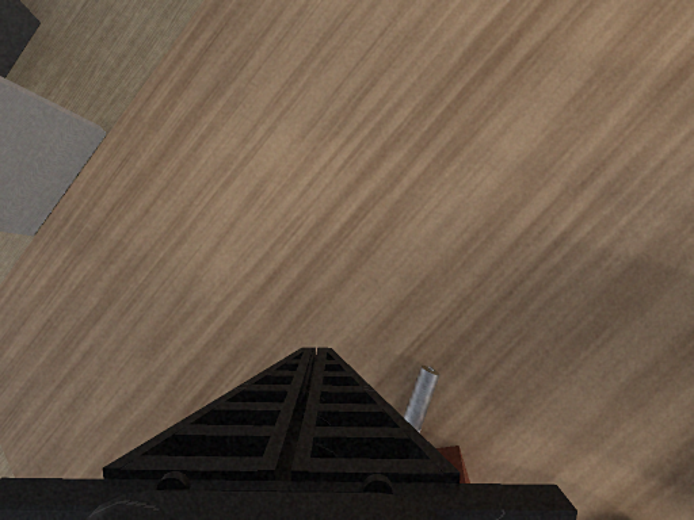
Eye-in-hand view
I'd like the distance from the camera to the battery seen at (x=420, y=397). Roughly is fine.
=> 151 millimetres
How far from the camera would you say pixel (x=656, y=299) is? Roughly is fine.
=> 136 millimetres
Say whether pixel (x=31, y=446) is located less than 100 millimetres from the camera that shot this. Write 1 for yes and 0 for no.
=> 0
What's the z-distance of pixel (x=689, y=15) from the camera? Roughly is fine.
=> 145 millimetres
